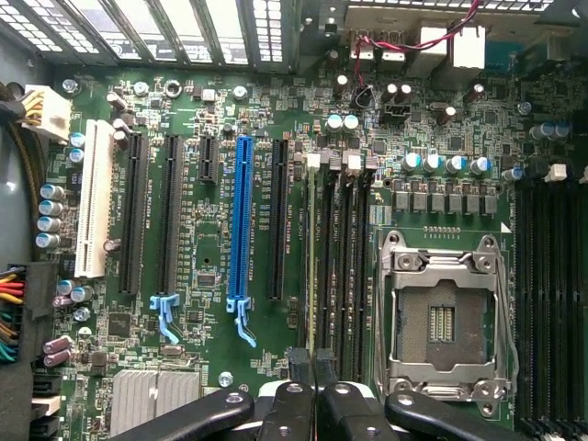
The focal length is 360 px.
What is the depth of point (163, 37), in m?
0.186
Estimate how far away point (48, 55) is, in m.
0.205
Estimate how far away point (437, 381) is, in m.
0.201
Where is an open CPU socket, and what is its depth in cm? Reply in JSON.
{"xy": [442, 317], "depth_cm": 20.6}
